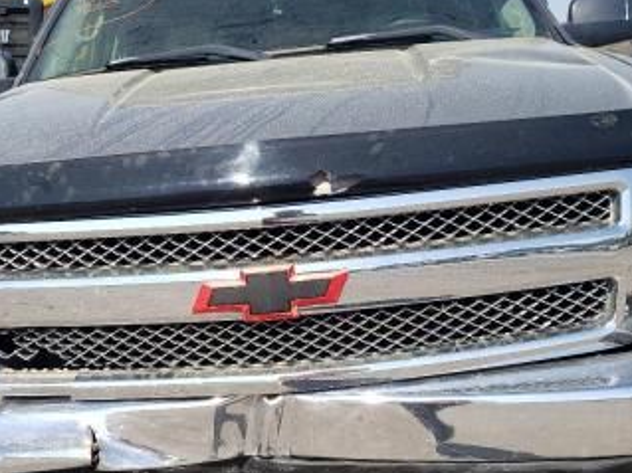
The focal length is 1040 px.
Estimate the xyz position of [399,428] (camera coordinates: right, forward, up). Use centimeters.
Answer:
(16, 202, -38)

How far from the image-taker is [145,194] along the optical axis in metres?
2.03

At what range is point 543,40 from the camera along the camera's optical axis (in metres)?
3.30

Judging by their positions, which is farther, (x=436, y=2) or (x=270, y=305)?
(x=436, y=2)

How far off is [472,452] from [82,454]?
778 mm

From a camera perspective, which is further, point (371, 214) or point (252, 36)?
point (252, 36)

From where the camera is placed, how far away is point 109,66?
334 cm

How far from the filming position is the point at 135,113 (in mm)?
2396

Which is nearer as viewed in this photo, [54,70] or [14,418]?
[14,418]

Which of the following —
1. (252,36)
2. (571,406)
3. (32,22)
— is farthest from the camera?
(32,22)

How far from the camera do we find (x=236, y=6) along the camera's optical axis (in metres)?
3.58

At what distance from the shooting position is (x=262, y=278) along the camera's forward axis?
206 cm

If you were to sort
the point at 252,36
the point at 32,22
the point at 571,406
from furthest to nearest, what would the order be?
the point at 32,22 → the point at 252,36 → the point at 571,406

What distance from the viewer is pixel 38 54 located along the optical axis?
370 cm

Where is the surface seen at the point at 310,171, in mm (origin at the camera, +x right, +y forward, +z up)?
(-12, 2008, 125)

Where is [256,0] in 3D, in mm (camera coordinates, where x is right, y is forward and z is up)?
(-204, 3595, 804)

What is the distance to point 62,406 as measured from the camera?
2111 millimetres

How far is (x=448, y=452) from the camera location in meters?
2.01

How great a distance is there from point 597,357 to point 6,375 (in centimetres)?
125

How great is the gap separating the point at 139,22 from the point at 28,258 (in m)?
1.67

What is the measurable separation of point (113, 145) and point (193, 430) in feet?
2.02

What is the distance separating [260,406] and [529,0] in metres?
2.10

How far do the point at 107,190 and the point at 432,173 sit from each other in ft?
2.09
